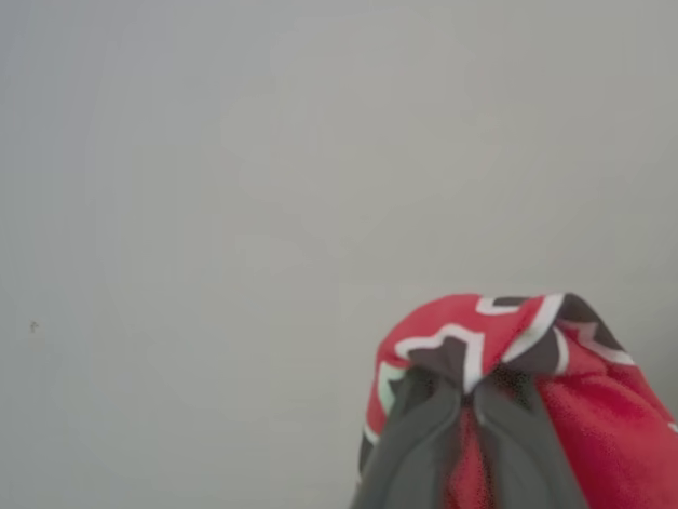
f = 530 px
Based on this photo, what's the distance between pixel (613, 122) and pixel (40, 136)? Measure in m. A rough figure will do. 0.48 m
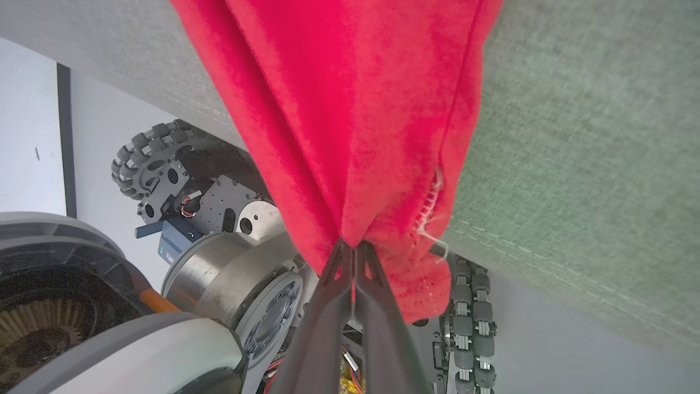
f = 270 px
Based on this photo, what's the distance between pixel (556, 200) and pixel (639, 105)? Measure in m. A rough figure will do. 0.04 m
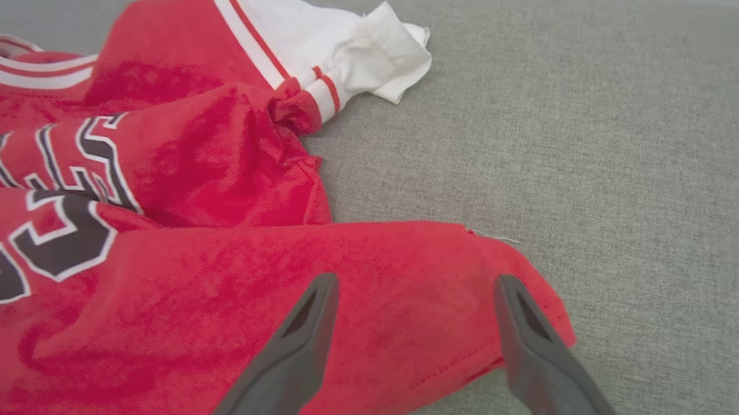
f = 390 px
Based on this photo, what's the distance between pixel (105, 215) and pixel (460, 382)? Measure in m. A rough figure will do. 0.17 m
